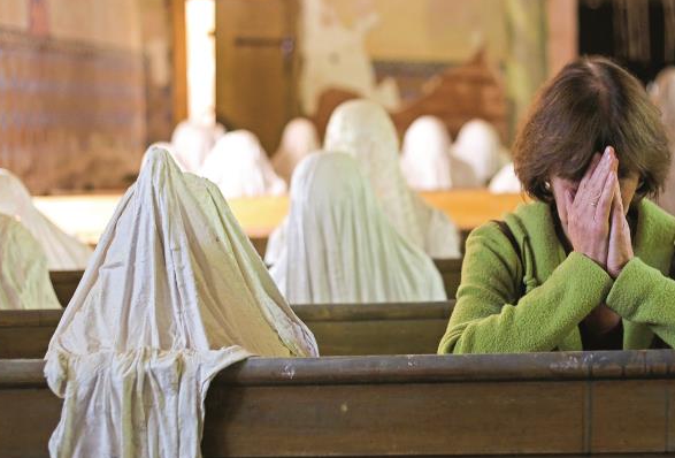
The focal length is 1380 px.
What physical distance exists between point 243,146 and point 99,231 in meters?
1.53

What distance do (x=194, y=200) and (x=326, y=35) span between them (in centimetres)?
1075

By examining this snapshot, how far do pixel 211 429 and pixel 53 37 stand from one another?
7808 millimetres

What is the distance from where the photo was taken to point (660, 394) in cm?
277

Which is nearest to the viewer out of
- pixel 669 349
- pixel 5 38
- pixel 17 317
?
pixel 669 349

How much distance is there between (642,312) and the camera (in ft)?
8.87

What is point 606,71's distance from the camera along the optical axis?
279 centimetres

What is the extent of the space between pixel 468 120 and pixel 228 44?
2736mm

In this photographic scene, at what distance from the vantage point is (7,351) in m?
4.29

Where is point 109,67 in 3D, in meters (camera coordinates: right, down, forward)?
(-1.92, -1.36, 11.66)

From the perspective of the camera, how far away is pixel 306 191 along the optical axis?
18.2ft

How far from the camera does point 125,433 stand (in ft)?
9.40

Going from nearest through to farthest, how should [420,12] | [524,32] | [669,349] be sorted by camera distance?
[669,349] < [524,32] < [420,12]

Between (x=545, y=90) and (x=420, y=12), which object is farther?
(x=420, y=12)

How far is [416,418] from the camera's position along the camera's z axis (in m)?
2.83

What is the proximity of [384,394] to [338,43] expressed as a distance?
37.1 feet

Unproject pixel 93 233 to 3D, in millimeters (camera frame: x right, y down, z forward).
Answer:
(-1526, 25, 8693)

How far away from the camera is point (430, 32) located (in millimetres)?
14596

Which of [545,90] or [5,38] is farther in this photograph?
[5,38]

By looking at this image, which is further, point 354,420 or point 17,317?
point 17,317

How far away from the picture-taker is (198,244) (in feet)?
10.7

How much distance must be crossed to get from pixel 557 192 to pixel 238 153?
23.5ft

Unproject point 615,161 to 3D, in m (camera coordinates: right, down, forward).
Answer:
(0.54, -0.13, 2.65)
